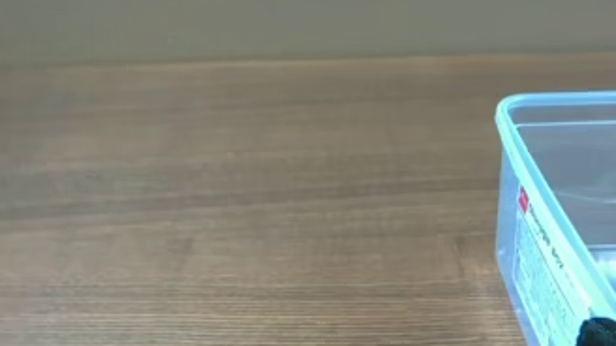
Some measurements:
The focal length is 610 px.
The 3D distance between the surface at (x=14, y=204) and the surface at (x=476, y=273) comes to 12.4in.
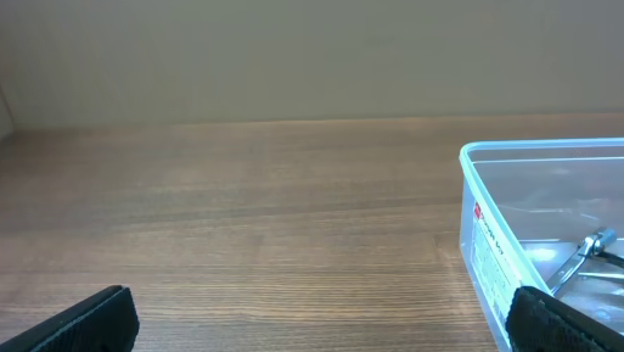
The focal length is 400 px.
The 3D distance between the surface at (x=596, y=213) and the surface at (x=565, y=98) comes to 12.8in.
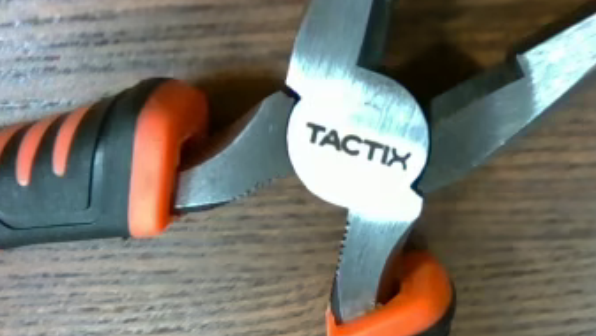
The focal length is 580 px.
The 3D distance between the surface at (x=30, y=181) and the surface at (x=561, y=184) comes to 2.6in.
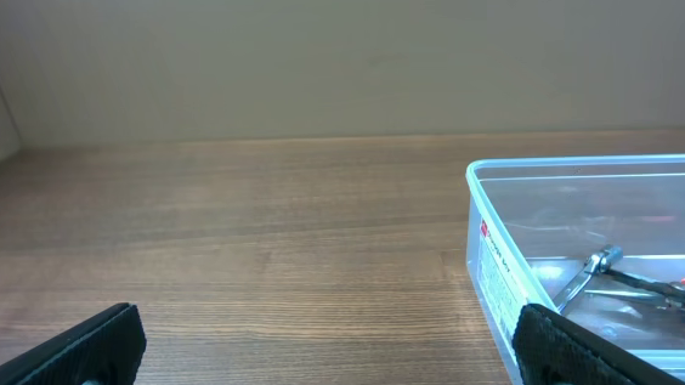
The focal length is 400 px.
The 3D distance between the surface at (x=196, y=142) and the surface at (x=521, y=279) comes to 21.7in.
